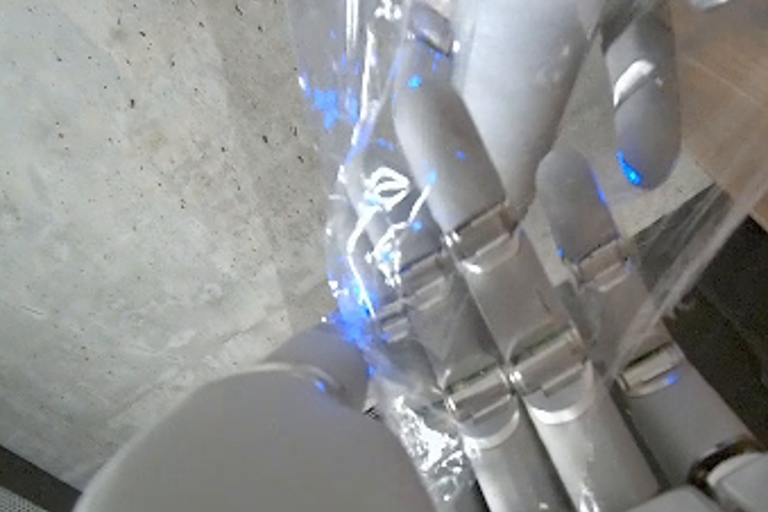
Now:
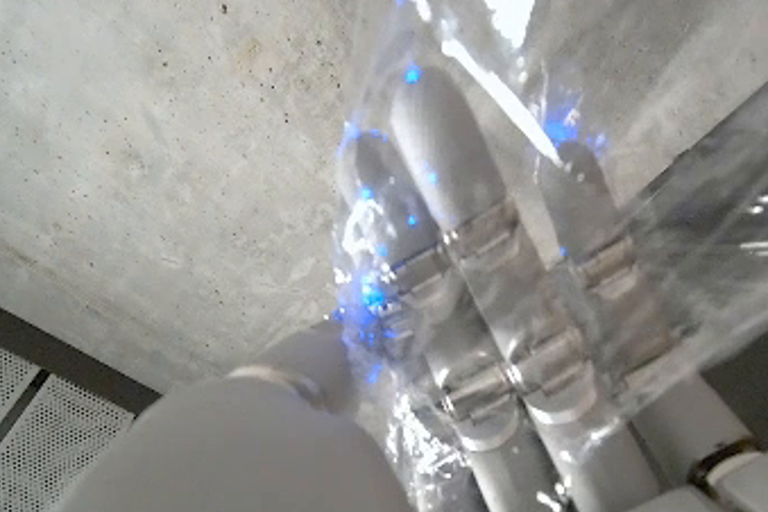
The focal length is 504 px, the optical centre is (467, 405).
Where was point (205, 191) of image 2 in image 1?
[85, 252]
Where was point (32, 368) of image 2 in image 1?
out of view
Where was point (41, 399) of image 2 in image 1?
out of view
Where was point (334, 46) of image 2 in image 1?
[237, 155]
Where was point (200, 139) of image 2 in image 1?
[88, 205]
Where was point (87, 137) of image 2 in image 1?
out of view
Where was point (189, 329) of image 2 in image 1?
[44, 380]
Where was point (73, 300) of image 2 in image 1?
out of view
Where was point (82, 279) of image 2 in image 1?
out of view
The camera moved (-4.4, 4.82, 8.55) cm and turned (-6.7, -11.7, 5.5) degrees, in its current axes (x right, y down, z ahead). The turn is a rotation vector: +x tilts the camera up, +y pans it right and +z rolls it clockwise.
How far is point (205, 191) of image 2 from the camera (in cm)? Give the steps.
Same point in image 1: (85, 252)
Lens distortion: small, but non-square pixels can throw off triangulation
Depth ≈ 88.7 cm
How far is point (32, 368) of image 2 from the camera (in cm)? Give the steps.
Same point in image 1: out of view, so can't triangulate
Depth ≈ 108.2 cm
